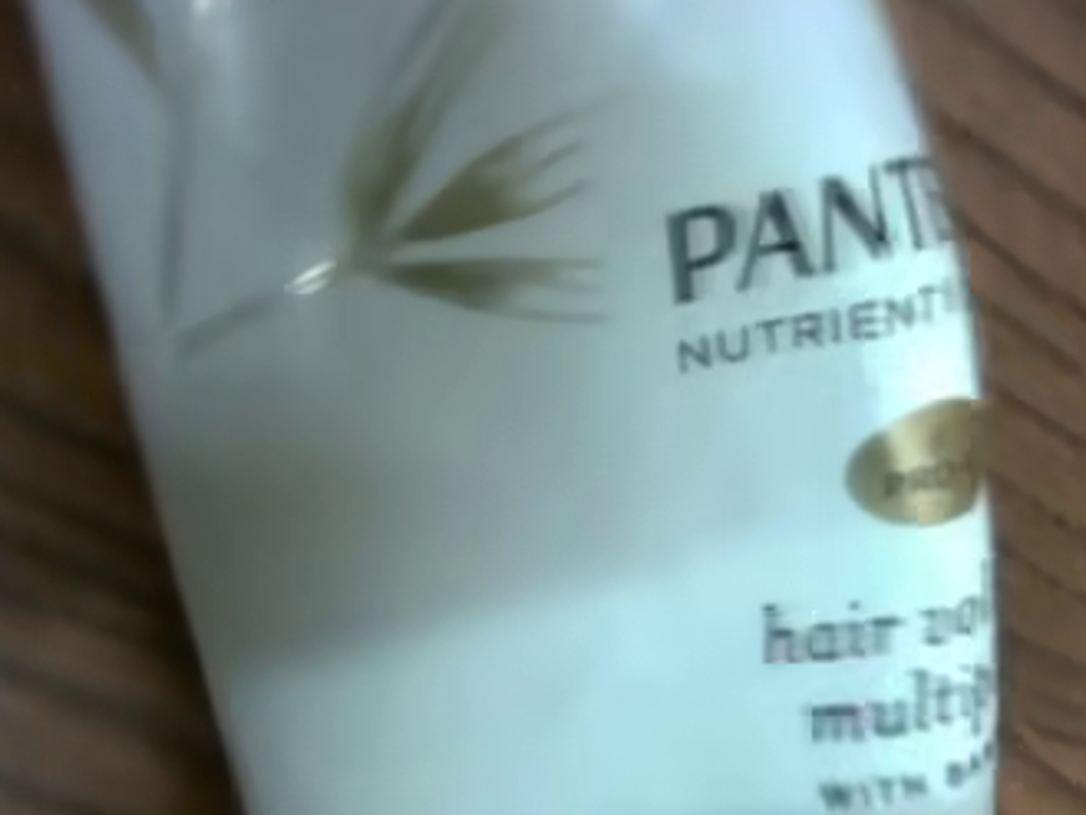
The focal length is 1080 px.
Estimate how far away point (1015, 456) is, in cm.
13.4
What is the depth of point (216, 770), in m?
0.10
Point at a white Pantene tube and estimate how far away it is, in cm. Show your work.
Position in the image: (556, 542)
Edges: (176, 570), (995, 570)
Apparent size = 995 - 176 = 819 px
Actual size: about 5.8 cm
Depth = focal length * actual size / apparent size = 1080 * 5.8 / 819 = 7.6 cm
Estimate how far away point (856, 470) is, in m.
0.07
